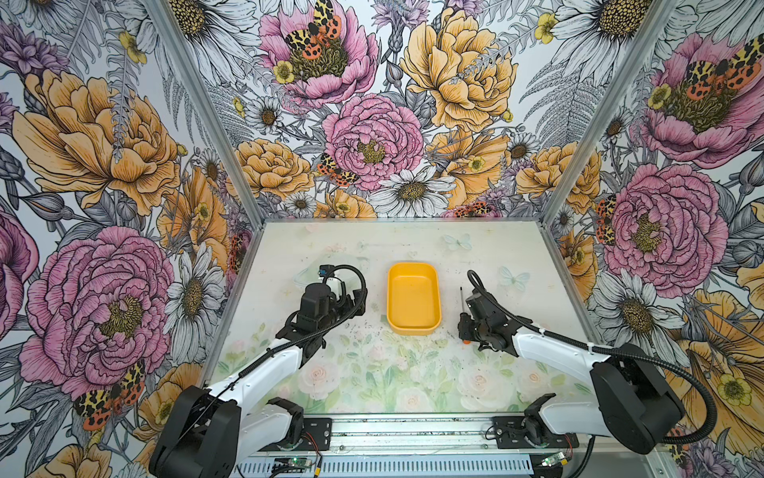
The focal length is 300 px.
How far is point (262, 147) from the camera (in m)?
1.026
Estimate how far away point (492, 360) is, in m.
0.878
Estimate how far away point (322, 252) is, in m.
1.136
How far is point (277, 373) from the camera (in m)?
0.546
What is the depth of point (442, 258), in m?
1.127
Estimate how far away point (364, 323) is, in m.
0.951
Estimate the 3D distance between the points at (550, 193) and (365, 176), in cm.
72.9
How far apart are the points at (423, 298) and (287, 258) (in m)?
0.520
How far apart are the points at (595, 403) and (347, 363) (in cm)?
59.6
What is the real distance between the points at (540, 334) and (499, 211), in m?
0.764
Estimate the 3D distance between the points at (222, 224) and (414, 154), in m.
0.696
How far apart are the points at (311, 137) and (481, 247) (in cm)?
72.7
